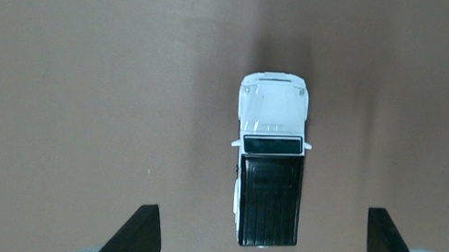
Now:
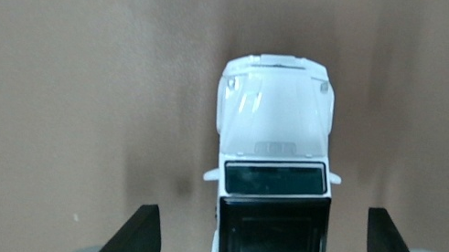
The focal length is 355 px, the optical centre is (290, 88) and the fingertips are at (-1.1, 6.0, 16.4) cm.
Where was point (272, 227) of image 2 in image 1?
[271, 172]
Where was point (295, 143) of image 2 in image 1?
[284, 125]
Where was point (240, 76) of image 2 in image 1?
[252, 86]
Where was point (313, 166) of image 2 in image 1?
[294, 138]
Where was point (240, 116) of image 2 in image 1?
[252, 109]
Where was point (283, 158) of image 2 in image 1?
[277, 133]
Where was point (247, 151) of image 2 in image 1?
[256, 129]
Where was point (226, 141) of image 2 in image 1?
[244, 124]
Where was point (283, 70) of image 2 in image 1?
[277, 82]
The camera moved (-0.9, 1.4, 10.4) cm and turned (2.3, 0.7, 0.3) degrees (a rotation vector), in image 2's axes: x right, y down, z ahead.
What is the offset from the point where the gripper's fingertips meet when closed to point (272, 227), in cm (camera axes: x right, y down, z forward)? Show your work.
In image 1: (271, 172)
Lens distortion: small
Without the rotation = (271, 172) rotated by (-2.3, -0.7, -0.3) degrees = (267, 187)
Parallax in y = 187 - 227 = -40 px
Pixels from centre = 187 - 88 = 99 px
Depth = (focal length × move down - pixels from centre × move ahead) / parallax = (355 × 1.4 - 99 × 10.4) / (-40) = (497 - 1029.6) / (-40) = -532.6 / (-40) = 13.3 cm
Right of the camera = (x - centre x) × depth / focal length = (272 - 290) × 13.3 / 355 = -0.7 cm
Down from the camera = (y - centre y) × depth / focal length = (227 - 88) × 13.3 / 355 = 5.2 cm
Offset = (right, down, depth) - fingertips = (-0.7, 5.2, 13.3) - (-1.1, 6.0, 16.4) = (0.4, -0.8, -3.1) cm
If I closed now, would that point be between the fingertips? maybe
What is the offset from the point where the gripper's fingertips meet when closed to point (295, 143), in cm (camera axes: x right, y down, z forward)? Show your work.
In image 1: (284, 125)
Lens distortion: small
Without the rotation = (284, 125) rotated by (-2.3, -0.7, -0.3) degrees = (280, 140)
Parallax in x = 280 - 295 = -15 px
Pixels from centre = 280 - 290 = -10 px
Depth = (focal length × move right - pixels from centre × move ahead) / parallax = (355 × (-0.9) - (-10) × 10.4) / (-15) = (-319.5 - (-104)) / (-15) = -215.5 / (-15) = 14.4 cm
Right of the camera = (x - centre x) × depth / focal length = (295 - 290) × 14.4 / 355 = 0.2 cm
Down from the camera = (y - centre y) × depth / focal length = (143 - 88) × 14.4 / 355 = 2.2 cm
Offset = (right, down, depth) - fingertips = (0.2, 2.2, 14.4) - (-1.1, 6.0, 16.4) = (1.3, -3.8, -2.0) cm
If I closed now, would that point be between the fingertips? no
